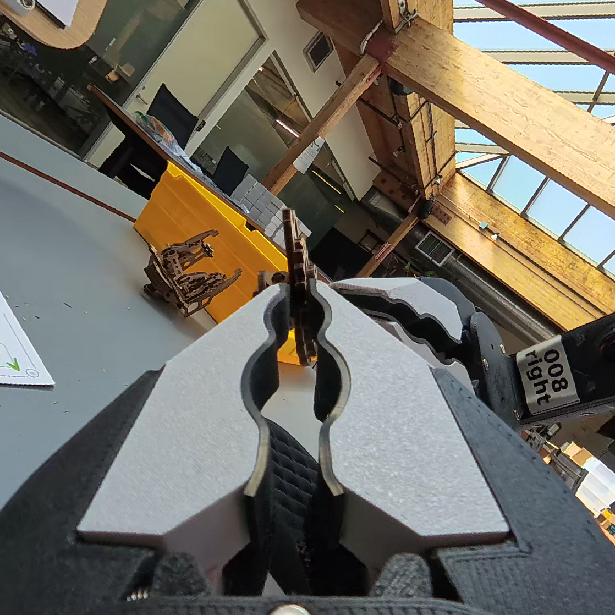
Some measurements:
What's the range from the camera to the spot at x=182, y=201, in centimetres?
58.3 centimetres
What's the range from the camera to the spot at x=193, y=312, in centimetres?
47.5 centimetres
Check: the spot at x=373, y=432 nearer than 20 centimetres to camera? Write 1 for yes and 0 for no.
1
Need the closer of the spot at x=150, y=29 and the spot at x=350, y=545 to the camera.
the spot at x=350, y=545
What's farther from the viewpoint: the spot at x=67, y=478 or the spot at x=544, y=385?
the spot at x=544, y=385
